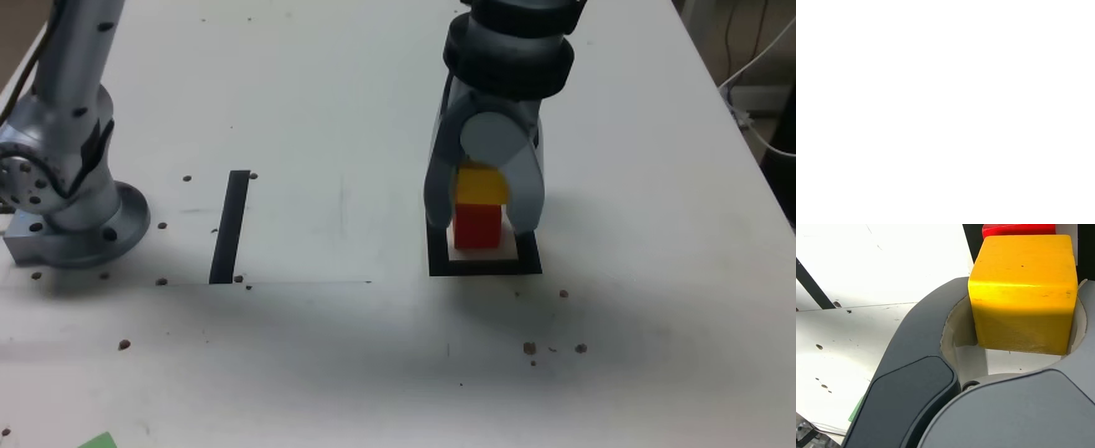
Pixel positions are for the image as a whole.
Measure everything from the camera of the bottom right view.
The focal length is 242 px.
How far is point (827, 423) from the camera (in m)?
0.510
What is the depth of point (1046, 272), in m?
0.091
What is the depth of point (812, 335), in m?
0.307
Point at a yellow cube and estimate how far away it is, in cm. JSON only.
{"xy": [1023, 292], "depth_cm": 9.0}
